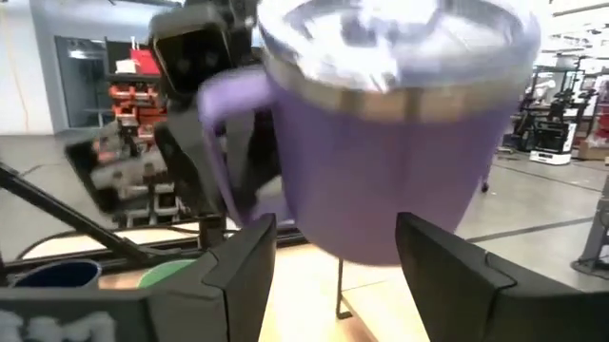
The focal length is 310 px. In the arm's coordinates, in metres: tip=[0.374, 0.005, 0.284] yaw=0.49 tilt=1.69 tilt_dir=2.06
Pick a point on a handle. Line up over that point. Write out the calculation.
Handle: at (235, 93)
Spot straight below the gripper: (335, 223)
Offset right in the picture ≈ -0.037 m
Offset up in the picture ≈ 0.015 m
Picture right, in the arm's axes = (cos(yaw), sin(yaw)) = (cos(0.49), sin(0.49)) = (0.882, 0.471)
Picture up, in the arm's axes = (-sin(yaw), cos(yaw)) = (-0.471, 0.882)
Move = offset right × picture right + offset up × picture up = -0.037 × (0.882, 0.471) + 0.015 × (-0.471, 0.882) = (-0.040, -0.004) m
Goal = tip + move = (0.374, 0.005) + (-0.040, -0.004) = (0.334, 0.001) m
Length of the move = √((-0.040)² + (-0.004)²) = 0.040 m
Lined up before the move (within 0.02 m)? 0.040 ≥ 0.02, so no
